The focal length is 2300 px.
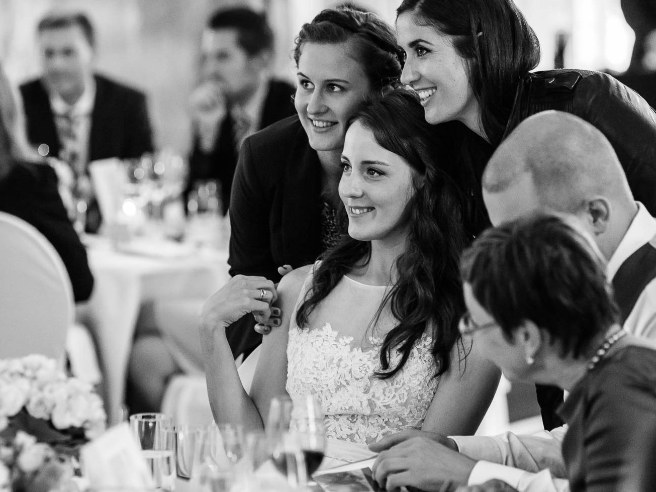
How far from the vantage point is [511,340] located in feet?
10.2

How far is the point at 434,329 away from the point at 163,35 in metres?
12.8

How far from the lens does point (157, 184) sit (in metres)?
11.3

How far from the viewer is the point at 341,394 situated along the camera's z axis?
501 cm

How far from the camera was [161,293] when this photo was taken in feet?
31.6

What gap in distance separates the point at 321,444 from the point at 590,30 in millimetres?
15727

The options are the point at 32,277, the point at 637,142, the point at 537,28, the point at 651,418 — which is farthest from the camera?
the point at 537,28

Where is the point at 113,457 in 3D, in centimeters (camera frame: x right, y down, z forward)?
(-30, 29, 319)

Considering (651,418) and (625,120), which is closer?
(651,418)

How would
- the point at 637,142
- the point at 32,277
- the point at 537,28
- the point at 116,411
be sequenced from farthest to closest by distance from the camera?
the point at 537,28 → the point at 116,411 → the point at 32,277 → the point at 637,142

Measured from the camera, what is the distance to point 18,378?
3526 millimetres

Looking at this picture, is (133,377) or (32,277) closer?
(32,277)

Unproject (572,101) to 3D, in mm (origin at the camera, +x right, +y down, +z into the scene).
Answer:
(516, -304, 4842)

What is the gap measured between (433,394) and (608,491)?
200 centimetres

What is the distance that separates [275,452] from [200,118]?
931 centimetres

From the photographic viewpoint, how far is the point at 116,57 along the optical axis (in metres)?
17.4

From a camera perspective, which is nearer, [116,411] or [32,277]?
[32,277]

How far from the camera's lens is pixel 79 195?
1148 centimetres

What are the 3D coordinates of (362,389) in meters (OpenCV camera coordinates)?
(0.08, 0.31, 5.01)

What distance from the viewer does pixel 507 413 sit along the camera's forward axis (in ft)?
37.7

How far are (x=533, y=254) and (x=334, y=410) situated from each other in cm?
203

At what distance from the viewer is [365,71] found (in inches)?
218

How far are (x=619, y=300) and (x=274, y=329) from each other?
1.56 meters
